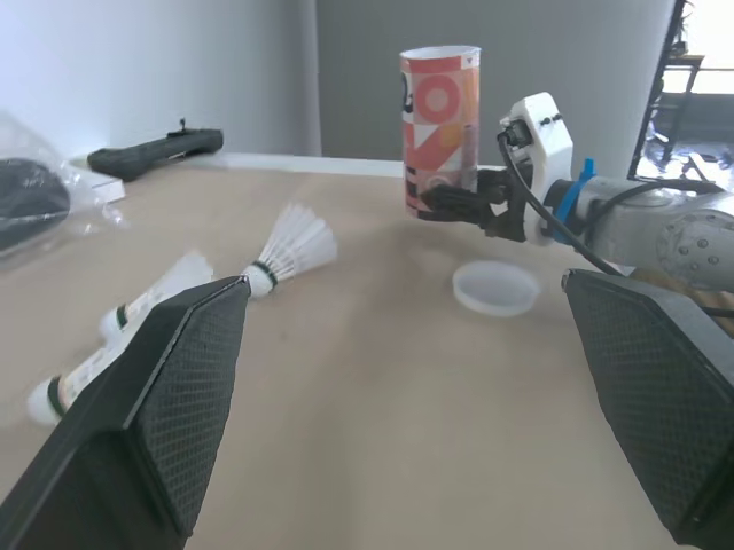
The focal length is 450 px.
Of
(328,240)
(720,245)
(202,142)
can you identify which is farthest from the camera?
(202,142)

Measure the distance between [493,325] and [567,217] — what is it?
0.104 m

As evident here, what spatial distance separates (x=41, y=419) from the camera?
0.787 ft

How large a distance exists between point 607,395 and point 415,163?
0.376 meters

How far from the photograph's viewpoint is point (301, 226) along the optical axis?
0.386 metres

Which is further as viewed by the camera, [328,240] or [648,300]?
[328,240]

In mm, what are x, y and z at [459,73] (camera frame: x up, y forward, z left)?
(173, 388, -81)

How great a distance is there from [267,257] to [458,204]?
0.589 ft

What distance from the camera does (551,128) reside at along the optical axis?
0.356 meters

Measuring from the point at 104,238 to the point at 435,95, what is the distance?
37.7cm

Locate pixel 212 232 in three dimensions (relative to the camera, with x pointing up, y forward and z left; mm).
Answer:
(45, 490, 167)

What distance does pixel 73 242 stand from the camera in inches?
18.46

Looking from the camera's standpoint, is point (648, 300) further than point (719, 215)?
No

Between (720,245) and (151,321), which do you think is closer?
(151,321)

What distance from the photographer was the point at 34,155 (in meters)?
0.478

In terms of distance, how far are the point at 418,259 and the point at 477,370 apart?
0.160 meters

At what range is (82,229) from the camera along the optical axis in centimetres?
47.6

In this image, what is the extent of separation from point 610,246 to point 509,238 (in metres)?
0.083

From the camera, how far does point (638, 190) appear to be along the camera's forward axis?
31.6cm

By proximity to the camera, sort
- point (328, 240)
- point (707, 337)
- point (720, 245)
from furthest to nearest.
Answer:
point (328, 240), point (720, 245), point (707, 337)

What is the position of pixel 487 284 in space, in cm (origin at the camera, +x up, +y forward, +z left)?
(-0.9, 37.4, -10.2)

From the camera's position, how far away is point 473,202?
40.7 cm

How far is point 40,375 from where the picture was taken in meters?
0.281
